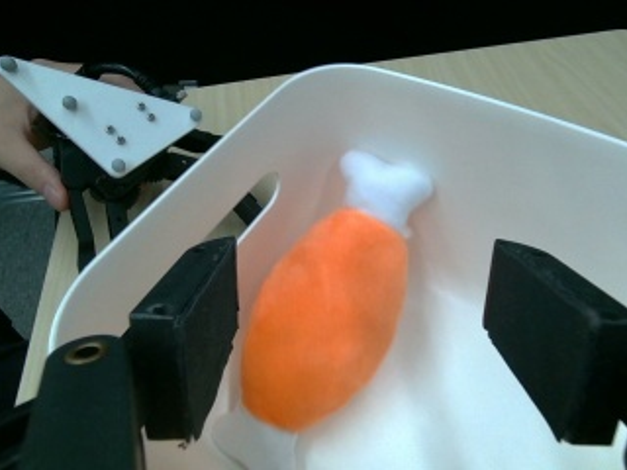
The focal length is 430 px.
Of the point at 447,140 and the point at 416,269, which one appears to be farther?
the point at 416,269

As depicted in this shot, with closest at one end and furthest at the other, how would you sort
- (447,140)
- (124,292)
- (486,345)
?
(124,292) → (447,140) → (486,345)

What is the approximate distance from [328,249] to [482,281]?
0.106 metres

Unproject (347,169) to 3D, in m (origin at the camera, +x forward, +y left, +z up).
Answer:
(0.238, -0.019, 0.037)

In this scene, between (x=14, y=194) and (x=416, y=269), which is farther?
(x=14, y=194)

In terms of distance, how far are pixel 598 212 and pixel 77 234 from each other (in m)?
0.280

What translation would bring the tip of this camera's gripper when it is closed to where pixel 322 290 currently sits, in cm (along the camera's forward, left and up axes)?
(10.7, 0.6, -2.2)

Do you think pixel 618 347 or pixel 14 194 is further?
pixel 14 194

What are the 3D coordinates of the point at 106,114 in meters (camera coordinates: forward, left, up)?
(0.217, 0.105, 0.061)

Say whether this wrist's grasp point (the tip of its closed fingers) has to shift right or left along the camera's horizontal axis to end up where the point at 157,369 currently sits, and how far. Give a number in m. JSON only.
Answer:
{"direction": "left", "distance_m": 0.036}

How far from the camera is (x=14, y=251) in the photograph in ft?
3.690

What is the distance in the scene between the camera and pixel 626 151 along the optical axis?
0.170 m

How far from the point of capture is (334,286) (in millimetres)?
218

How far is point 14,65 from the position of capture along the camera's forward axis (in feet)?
0.641

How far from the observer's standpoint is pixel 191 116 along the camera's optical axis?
238 mm

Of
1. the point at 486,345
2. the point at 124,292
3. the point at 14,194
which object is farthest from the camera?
the point at 14,194

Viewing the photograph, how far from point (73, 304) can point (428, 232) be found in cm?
19.2

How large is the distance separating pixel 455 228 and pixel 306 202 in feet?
0.289

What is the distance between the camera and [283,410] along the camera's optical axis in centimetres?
22.9

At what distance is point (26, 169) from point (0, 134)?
31mm

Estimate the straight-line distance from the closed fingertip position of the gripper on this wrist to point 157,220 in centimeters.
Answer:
9.1

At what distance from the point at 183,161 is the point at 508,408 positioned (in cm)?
26.0

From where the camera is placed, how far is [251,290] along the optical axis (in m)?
0.243

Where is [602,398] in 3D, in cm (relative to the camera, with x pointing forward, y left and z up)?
(6.9, -4.8, -2.7)

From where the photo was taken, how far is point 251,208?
1.031 ft

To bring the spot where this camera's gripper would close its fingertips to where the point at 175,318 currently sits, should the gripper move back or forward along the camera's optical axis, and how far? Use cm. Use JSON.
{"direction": "back", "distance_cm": 4.6}

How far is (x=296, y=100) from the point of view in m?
0.209
